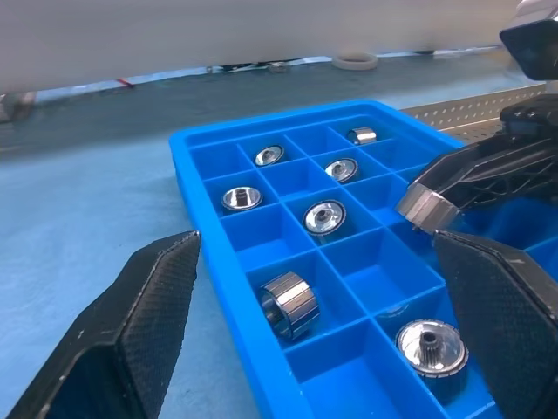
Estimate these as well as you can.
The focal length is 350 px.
Based on this photo, what's the distance between point <474, 123> and point <445, 274>?
A) 1.023 m
B) 0.686 m
C) 1.523 m
D) 0.461 m
=> D
Based on this photo, what's the distance between point <168, 244> and point <33, 209>?
A) 0.033 m
B) 0.153 m
C) 0.329 m
D) 0.071 m
=> C
Based on this photo, what's the distance between point <434, 356> and point <120, 394>?
A) 0.289 m
B) 0.156 m
=> B
